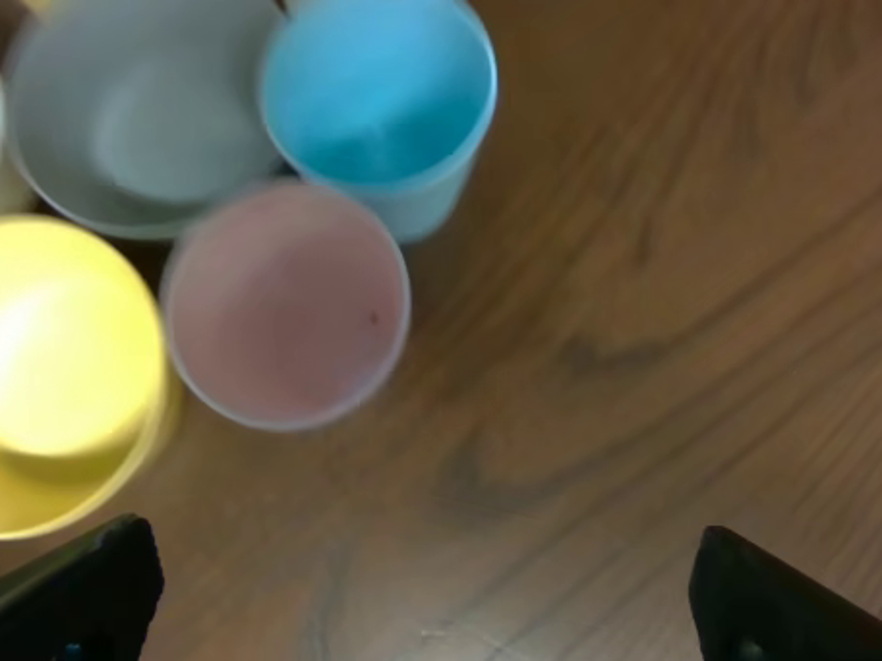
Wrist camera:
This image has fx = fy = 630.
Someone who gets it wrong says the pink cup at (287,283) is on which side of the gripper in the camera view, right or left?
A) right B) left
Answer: A
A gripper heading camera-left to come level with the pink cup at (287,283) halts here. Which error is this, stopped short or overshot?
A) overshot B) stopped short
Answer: B
